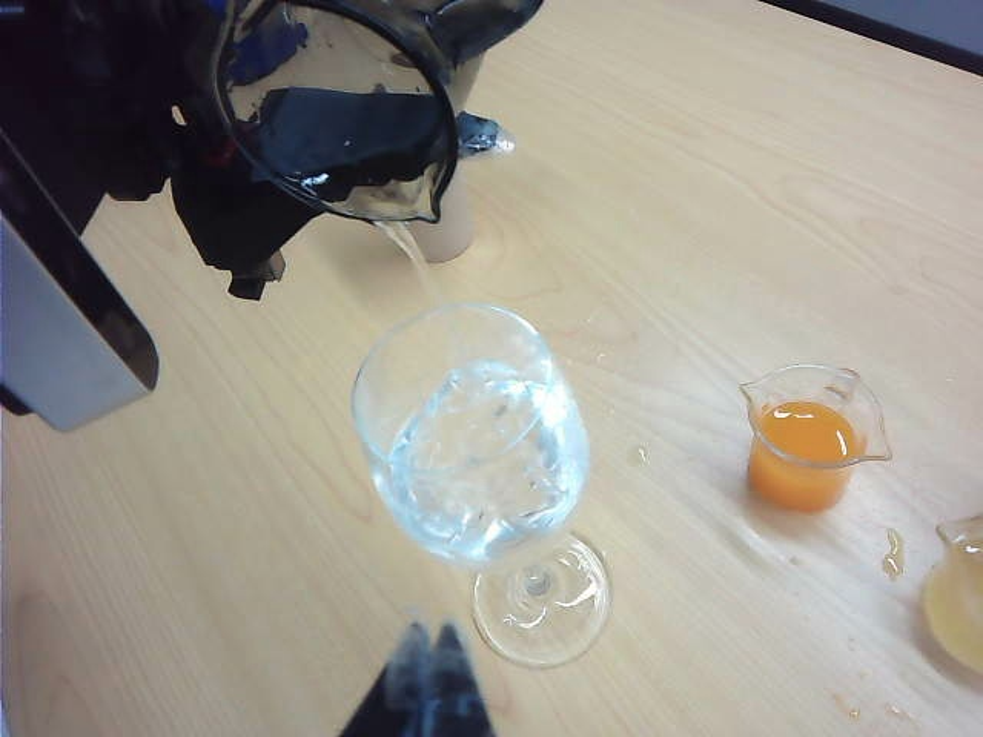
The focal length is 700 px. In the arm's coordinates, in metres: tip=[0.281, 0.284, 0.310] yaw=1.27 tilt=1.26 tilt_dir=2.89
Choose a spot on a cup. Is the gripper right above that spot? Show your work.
Cup: pixel (332, 108)
Where the gripper would land: below the image
Gap right in the image ≈ -0.038 m
Gap up in the image ≈ 0.137 m
Image right, in the arm's axes = (cos(yaw), sin(yaw)) = (cos(1.27), sin(1.27)) = (0.296, 0.955)
Image up, in the arm's axes = (-sin(yaw), cos(yaw)) = (-0.955, 0.296)
Move = gap right × image right + gap up × image up = -0.038 × (0.296, 0.955) + 0.137 × (-0.955, 0.296) = (-0.142, 0.004) m
Target = tip + move = (0.281, 0.284) + (-0.142, 0.004) = (0.139, 0.288) m
Distance to move = √((-0.142)² + 0.004²) = 0.142 m
Lined up (within 0.02 m)? 0.142 ≥ 0.02, so no
